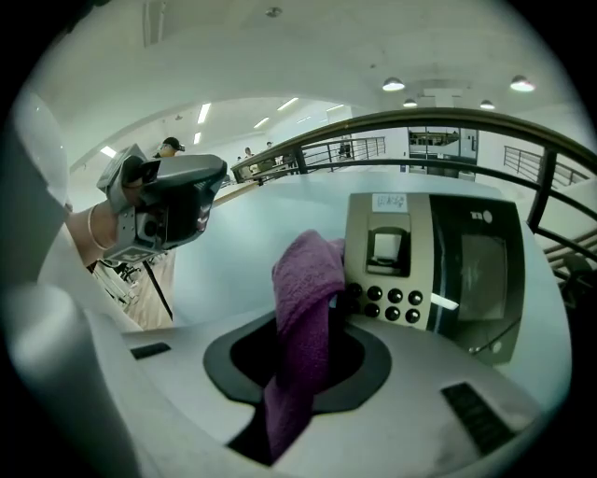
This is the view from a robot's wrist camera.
the spot at pixel [395, 221] distance from lens	8.9 cm
the spot at pixel [410, 253] distance from lens	7.9 cm
the spot at pixel [360, 149] distance from lens	454.8 cm
the spot at pixel [374, 205] distance from lens	9.8 cm
the spot at pixel [228, 243] distance from lens	33.3 cm
the spot at pixel [390, 246] distance from lens	9.2 cm
the spot at pixel [317, 107] observed depth	433.9 cm
Euclidean distance the spot at pixel [228, 243] to the spot at pixel [410, 253]	35.8 cm
